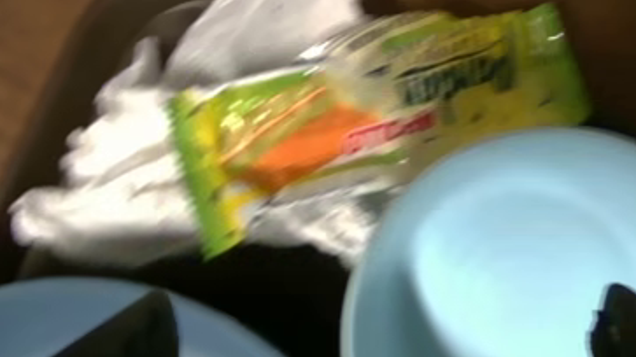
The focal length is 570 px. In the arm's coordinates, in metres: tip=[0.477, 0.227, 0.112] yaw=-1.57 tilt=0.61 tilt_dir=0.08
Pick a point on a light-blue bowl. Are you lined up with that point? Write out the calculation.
Light-blue bowl: pixel (554, 212)
Going straight down, the gripper lands at: (392, 290)
Gap right in the picture ≈ 0.055 m
Gap up in the picture ≈ 0.025 m
Picture right, in the arm's axes = (cos(yaw), sin(yaw)) = (cos(-1.57), sin(-1.57)) = (0.001, -1.000)
Picture up, in the arm's axes = (-sin(yaw), cos(yaw)) = (1.000, 0.001)
Move = gap right × picture right + gap up × picture up = 0.055 × (0.001, -1.000) + 0.025 × (1.000, 0.001) = (0.025, -0.055) m
Target = tip + move = (0.477, 0.227) + (0.025, -0.055) = (0.502, 0.172) m
Distance to move = √(0.025² + (-0.055)²) = 0.060 m
Lined up (within 0.02 m)? 0.060 ≥ 0.02, so no
